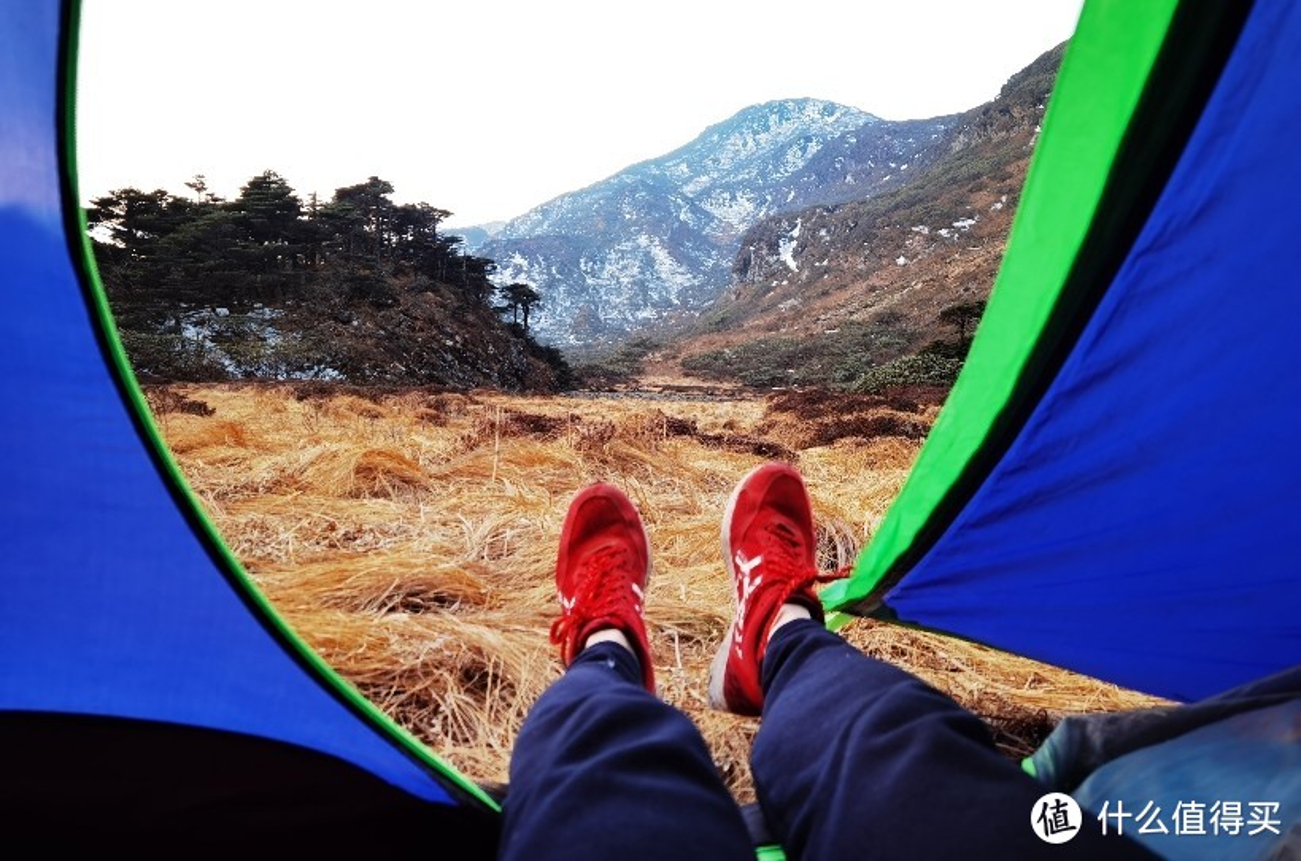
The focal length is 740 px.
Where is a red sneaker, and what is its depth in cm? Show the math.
Location: (763, 577)
Opposite edges: (737, 714), (785, 466)
Size in pixels = √((785 − 737)² + (714 − 466)²) = 253 px
Actual size ≈ 25.0 cm
Distance = focal length × actual size / size in pixels = 740 × 25.0 / 253 = 73.1 cm
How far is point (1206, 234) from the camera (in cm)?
59.5
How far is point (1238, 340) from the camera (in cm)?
60.4
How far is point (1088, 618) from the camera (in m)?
0.664
